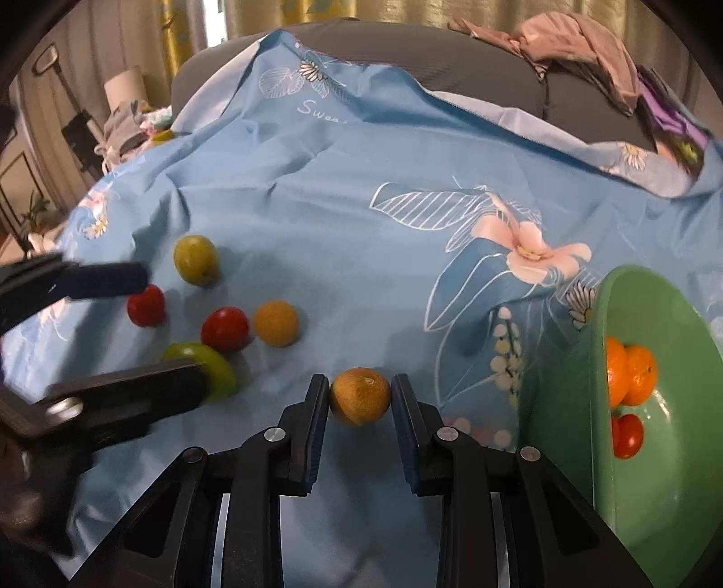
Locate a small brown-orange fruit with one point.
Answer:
(359, 396)

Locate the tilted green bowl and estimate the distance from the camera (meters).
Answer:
(559, 398), 0.091 meters

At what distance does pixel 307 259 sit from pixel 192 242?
8.7 cm

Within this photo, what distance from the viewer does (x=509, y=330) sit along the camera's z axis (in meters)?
0.12

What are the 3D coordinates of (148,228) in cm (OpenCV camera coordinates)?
(-18.6, -7.2, 18.5)

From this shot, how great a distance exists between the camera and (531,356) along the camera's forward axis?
12.8 cm

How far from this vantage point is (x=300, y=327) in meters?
0.16

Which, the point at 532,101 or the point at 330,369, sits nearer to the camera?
the point at 330,369

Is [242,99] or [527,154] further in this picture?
[242,99]

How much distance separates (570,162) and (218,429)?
55.7 centimetres

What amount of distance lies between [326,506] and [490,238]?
0.18 meters

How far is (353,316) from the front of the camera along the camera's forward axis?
16.8cm

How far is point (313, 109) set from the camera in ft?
1.24

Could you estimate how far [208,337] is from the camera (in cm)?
14.1

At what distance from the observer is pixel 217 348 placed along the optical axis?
0.14 metres

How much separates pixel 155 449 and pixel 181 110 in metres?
0.66

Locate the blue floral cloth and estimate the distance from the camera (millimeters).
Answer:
(361, 204), 200 millimeters

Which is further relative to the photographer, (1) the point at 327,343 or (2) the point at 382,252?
(2) the point at 382,252

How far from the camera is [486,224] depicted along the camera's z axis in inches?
6.82

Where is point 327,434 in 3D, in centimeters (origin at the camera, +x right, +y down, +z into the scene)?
(-1.6, 6.2, 12.8)
